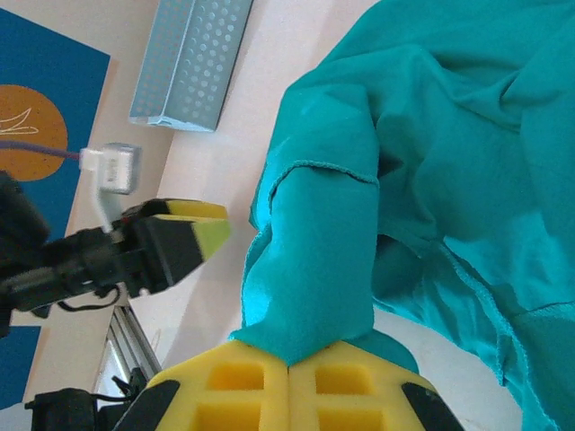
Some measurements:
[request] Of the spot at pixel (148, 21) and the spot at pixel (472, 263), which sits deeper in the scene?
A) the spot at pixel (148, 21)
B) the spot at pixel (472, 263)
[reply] A
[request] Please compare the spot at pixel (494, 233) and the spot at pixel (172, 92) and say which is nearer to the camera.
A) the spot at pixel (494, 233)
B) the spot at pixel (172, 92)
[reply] A
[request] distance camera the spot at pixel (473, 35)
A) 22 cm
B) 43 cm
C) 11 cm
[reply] A
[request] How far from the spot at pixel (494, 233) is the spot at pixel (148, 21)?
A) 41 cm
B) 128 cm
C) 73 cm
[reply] C
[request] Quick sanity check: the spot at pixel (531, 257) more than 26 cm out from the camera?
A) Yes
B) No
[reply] B
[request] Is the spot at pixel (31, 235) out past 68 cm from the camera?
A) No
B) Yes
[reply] A
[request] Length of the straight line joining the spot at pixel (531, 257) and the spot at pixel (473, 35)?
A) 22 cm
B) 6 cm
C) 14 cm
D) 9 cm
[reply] C
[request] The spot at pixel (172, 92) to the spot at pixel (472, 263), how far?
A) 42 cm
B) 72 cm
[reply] A
